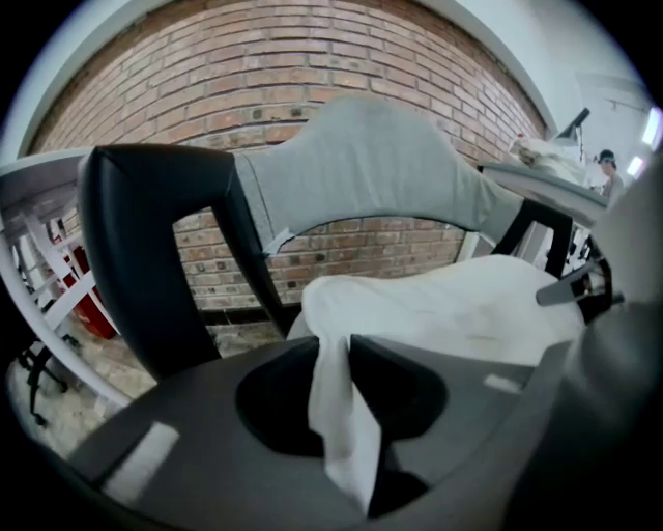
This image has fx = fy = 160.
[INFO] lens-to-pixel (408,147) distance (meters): 0.272
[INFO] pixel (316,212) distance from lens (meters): 0.247
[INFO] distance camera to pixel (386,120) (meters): 0.249
